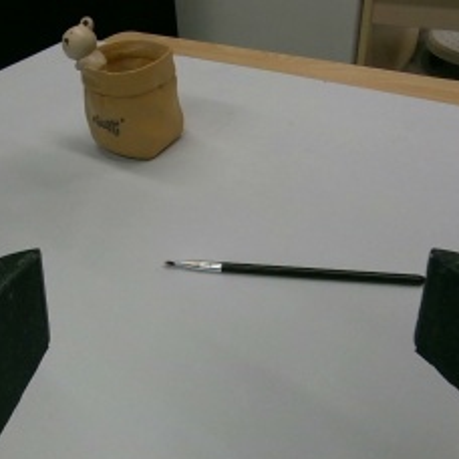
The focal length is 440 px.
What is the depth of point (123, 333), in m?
0.242
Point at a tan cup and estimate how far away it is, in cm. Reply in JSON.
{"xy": [135, 119], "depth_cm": 34.6}
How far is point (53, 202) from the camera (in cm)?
34.4
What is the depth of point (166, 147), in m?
0.379
